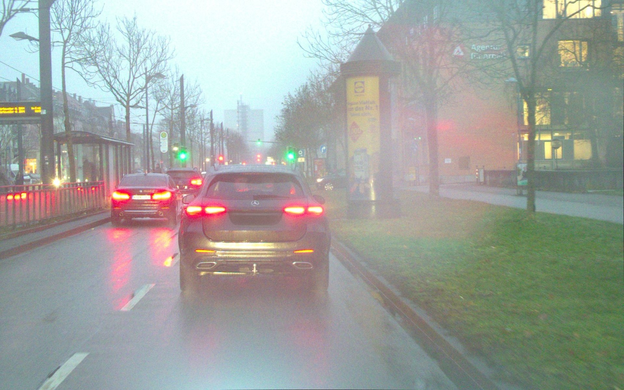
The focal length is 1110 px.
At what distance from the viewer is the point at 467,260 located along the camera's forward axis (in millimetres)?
16340

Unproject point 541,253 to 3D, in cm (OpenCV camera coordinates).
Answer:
(361, 97, 1733)

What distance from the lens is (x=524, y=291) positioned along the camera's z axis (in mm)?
12518

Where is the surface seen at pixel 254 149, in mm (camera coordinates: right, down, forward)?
(-641, -476, 12948)

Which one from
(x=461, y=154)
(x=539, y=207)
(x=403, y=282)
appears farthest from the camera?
(x=461, y=154)

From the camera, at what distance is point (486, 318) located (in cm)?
1019

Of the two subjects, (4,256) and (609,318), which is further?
(4,256)

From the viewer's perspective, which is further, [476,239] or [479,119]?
[479,119]

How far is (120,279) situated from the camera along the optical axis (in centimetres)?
1262

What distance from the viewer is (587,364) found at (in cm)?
767

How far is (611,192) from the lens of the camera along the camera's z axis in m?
40.8

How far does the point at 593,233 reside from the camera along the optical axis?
795 inches

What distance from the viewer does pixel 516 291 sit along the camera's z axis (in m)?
12.5

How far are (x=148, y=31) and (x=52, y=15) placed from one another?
20.5 m

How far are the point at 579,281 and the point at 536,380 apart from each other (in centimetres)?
611

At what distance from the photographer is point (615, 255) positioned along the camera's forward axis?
54.7 ft

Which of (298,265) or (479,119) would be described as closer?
(298,265)

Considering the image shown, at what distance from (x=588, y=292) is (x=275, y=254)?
3.52 metres

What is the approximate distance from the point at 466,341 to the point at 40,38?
22242 millimetres

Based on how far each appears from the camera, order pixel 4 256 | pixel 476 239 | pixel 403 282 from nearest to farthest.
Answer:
pixel 403 282, pixel 4 256, pixel 476 239

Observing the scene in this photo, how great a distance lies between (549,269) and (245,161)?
14.9 feet

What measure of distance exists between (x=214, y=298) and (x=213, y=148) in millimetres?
1721

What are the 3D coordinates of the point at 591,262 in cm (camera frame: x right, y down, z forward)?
(400, 101, 1583)
